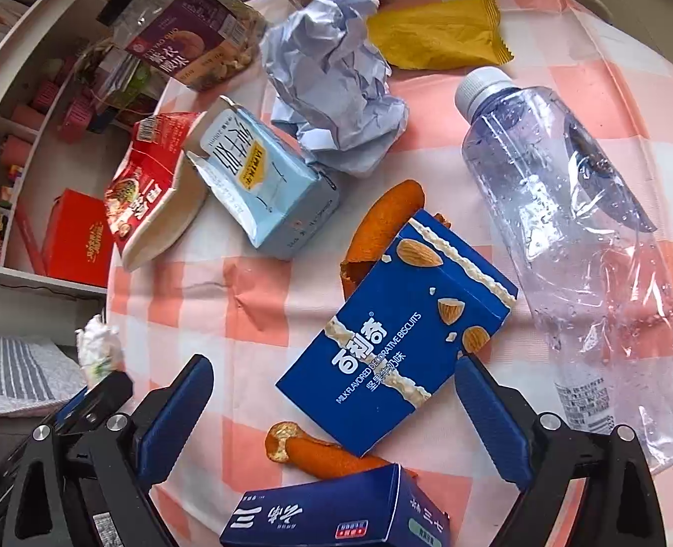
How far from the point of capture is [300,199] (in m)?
0.146

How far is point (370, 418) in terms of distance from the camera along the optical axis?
12.4 cm

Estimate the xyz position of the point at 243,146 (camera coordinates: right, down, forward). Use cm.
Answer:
(-5.7, -7.8, 17.4)

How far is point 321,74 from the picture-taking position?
0.113 meters

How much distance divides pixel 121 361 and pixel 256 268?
107mm

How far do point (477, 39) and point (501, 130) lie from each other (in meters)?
0.106

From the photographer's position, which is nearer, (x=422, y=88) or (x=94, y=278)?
(x=422, y=88)

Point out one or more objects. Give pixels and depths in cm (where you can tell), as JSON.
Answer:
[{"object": "clear plastic bottle", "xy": [582, 257]}, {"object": "orange peel", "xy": [325, 452], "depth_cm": 13.4}, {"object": "yellow wrapper", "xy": [436, 36], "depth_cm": 14.4}, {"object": "blue almond biscuit box", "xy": [398, 328], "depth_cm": 11.8}]

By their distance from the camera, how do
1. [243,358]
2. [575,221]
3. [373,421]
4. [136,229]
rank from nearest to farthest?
[575,221], [373,421], [243,358], [136,229]

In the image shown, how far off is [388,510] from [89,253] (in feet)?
3.136

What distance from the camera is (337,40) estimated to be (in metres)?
0.102

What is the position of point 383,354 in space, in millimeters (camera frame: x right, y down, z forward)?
(19, 32, 121)

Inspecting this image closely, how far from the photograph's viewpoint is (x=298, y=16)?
9.0 centimetres

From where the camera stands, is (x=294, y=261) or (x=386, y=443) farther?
(x=294, y=261)

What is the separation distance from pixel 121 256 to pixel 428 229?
23.8cm

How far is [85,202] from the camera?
2.167 feet

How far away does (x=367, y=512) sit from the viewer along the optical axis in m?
0.091

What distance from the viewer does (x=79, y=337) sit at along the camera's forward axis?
0.455ft
